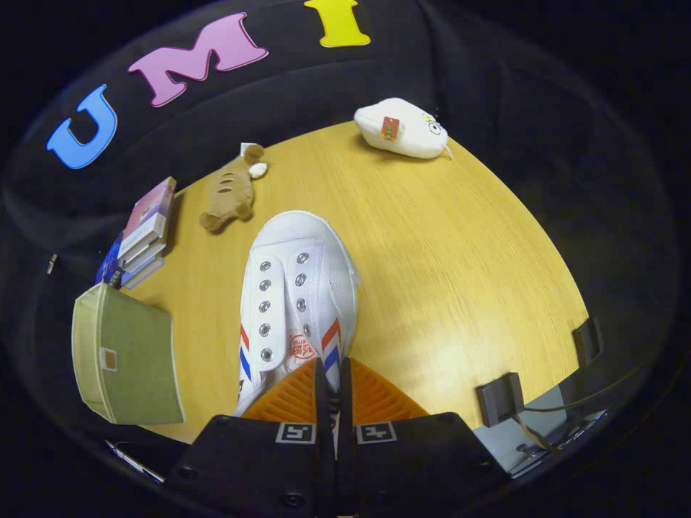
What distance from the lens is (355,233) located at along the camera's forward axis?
0.369 meters

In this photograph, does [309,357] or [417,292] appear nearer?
[309,357]

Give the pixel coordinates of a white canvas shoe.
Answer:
[298, 288]

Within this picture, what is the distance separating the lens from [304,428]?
0.203 ft

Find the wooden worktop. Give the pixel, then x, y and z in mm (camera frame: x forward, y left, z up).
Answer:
[445, 252], at (317, -144, 12)

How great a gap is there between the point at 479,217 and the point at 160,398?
0.637 metres

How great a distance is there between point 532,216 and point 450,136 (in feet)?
2.239

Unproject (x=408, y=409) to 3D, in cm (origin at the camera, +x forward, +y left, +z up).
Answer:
(8.0, -2.8, -7.4)

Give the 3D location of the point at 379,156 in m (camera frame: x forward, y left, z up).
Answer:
(0.466, -0.076, 0.256)

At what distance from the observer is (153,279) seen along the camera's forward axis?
42.9cm

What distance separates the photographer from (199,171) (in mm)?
627

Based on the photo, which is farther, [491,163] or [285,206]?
[491,163]

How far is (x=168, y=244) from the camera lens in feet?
1.576

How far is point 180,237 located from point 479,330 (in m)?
0.643

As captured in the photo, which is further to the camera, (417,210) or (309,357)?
(417,210)

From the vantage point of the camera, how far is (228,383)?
0.278 m

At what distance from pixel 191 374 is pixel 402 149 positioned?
605 mm

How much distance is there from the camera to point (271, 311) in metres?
0.145

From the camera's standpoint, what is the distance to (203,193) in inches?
22.08
